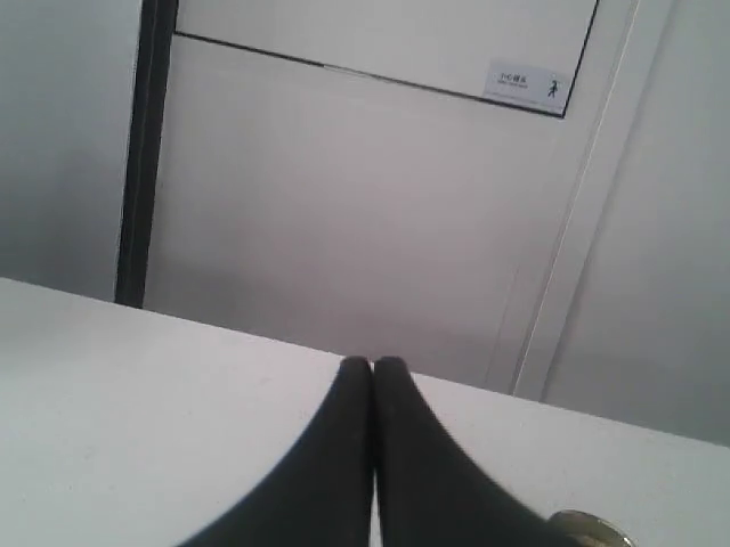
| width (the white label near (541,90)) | 0.06 metres. |
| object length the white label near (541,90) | 0.14 metres. |
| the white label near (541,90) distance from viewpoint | 1.01 metres. |
